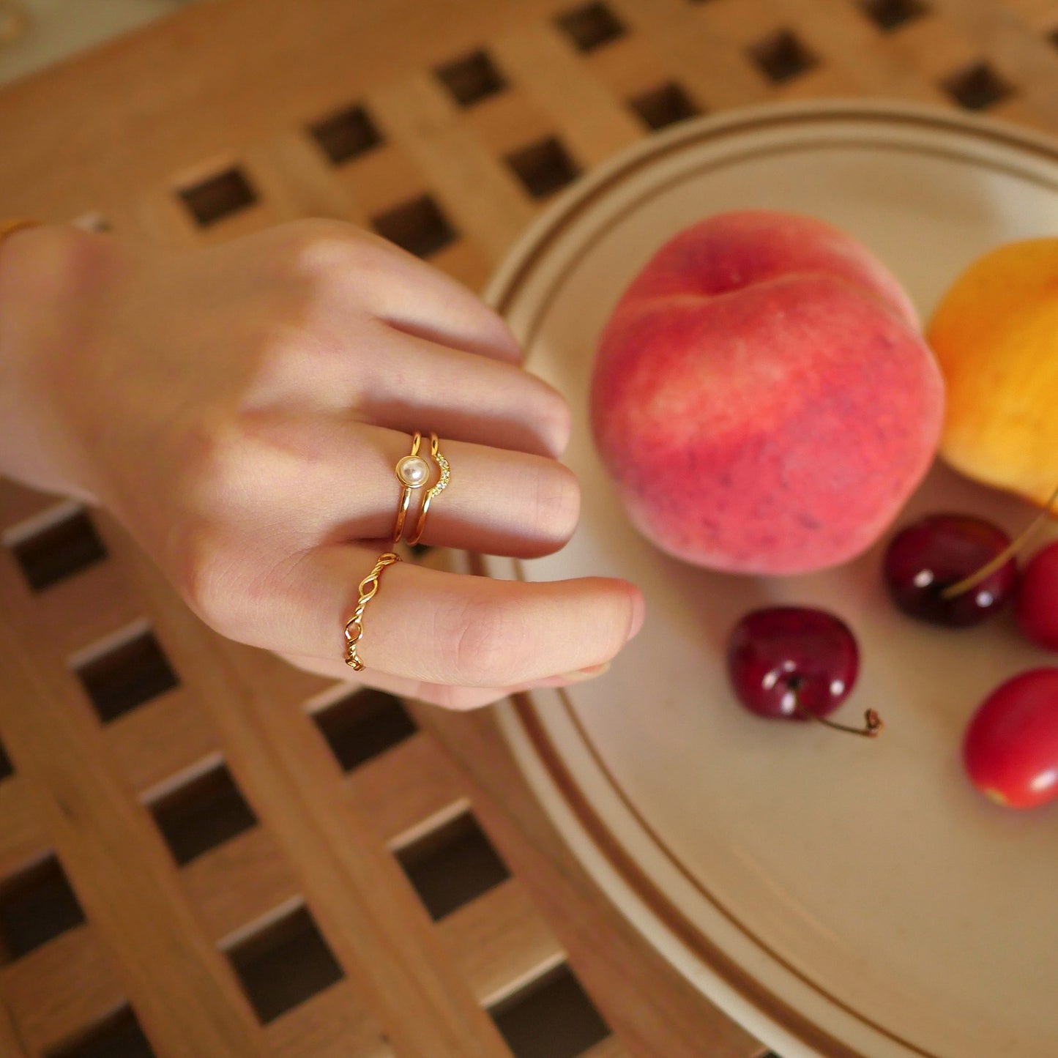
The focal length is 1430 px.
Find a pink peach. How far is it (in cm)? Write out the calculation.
Pixel: (763, 395)
Edges: (756, 211), (775, 572)
Size in the image = √((775 - 756)² + (572 - 211)²) = 361 px
Physical size ≈ 6.9 cm
Depth = focal length · physical size / size in the image = 1430 · 6.9 / 361 = 27.3 cm
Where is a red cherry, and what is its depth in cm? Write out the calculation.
Pixel: (794, 663)
Edges: (728, 642), (879, 722)
Size in the image = √((879 - 728)² + (722 - 642)²) = 171 px
Physical size ≈ 3.2 cm
Depth = focal length · physical size / size in the image = 1430 · 3.2 / 171 = 26.8 cm
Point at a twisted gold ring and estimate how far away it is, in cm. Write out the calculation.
Pixel: (361, 606)
Edges: (346, 663), (386, 551)
Size in the image = √((386 - 346)² + (663 - 551)²) = 119 px
Physical size ≈ 1.9 cm
Depth = focal length · physical size / size in the image = 1430 · 1.9 / 119 = 22.8 cm
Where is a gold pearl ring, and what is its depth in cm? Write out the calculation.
Pixel: (417, 480)
Edges: (408, 542), (432, 433)
Size in the image = √((432 - 408)² + (542 - 433)²) = 112 px
Physical size ≈ 1.9 cm
Depth = focal length · physical size / size in the image = 1430 · 1.9 / 112 = 24.3 cm
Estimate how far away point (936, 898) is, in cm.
25.9
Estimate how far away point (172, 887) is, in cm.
26.4
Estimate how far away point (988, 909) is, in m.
0.26
